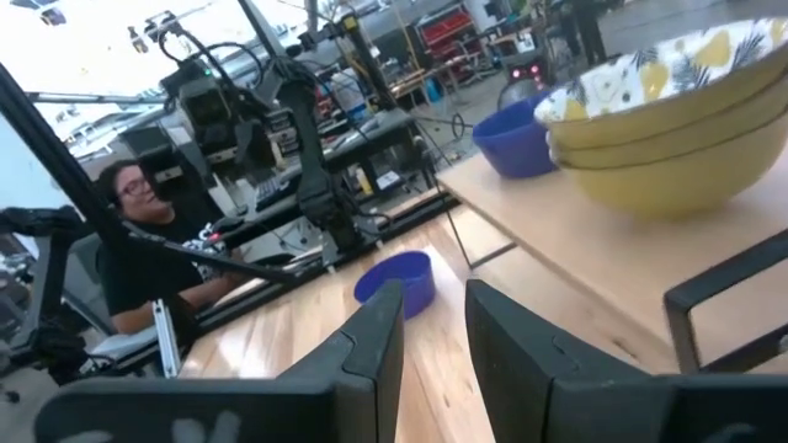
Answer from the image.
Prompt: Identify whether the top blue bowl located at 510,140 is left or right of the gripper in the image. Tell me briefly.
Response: Right, that's it.

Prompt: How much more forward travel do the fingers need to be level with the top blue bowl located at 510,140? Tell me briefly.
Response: About 27.0 cm along the axis.

